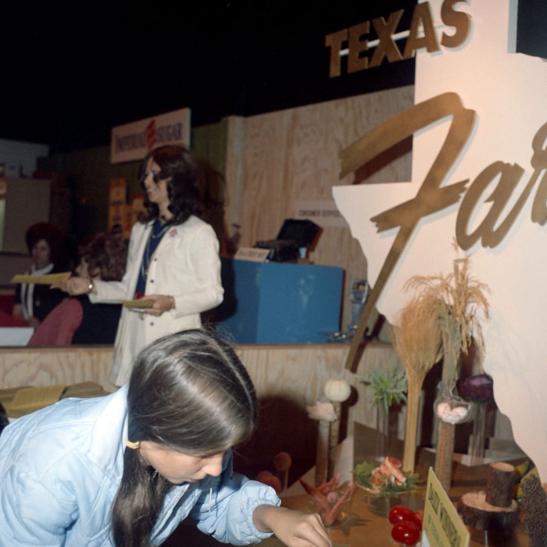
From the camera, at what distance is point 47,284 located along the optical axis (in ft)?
13.5

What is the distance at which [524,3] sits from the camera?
93.6 inches

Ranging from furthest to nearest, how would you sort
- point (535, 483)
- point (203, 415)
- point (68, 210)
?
point (68, 210), point (535, 483), point (203, 415)

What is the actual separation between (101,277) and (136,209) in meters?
3.10

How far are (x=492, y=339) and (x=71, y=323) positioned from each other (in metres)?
1.96

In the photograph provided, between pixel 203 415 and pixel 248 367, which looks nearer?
pixel 203 415

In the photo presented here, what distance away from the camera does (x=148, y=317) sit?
8.66 ft

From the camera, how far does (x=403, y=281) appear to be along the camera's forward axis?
2.75 metres

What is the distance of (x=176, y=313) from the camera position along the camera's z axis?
260cm

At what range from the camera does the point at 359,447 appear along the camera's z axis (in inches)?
102

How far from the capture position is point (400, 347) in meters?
2.41

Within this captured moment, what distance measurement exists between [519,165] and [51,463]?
6.39ft

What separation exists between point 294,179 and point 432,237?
1.93 m

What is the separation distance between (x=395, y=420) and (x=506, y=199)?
1.34 meters

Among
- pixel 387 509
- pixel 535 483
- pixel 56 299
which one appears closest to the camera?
pixel 535 483

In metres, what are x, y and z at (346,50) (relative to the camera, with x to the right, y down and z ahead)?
(0.35, -1.06, 3.07)

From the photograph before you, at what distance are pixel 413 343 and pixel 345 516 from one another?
73cm

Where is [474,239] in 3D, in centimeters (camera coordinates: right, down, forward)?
(78, -13, 249)

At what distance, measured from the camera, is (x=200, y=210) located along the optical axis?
2832 millimetres

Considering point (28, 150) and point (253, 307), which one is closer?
point (253, 307)

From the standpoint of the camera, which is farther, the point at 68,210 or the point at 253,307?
the point at 68,210

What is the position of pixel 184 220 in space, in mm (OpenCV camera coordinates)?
(-378, -227, 2752)

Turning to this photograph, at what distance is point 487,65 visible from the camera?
2.46 metres
